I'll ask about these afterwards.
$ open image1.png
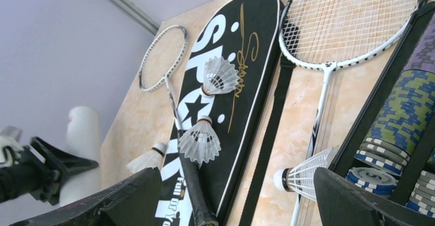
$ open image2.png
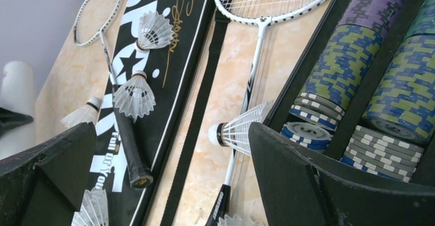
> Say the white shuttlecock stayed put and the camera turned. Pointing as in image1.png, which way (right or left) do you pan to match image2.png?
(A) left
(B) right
B
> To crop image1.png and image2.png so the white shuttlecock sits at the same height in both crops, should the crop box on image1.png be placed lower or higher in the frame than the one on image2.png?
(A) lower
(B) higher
A
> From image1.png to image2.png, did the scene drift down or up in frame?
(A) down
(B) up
B
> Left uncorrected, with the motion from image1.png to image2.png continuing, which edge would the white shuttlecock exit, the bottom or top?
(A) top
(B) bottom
A
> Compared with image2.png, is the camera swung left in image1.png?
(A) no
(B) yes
B
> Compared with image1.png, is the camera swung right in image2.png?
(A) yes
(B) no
A
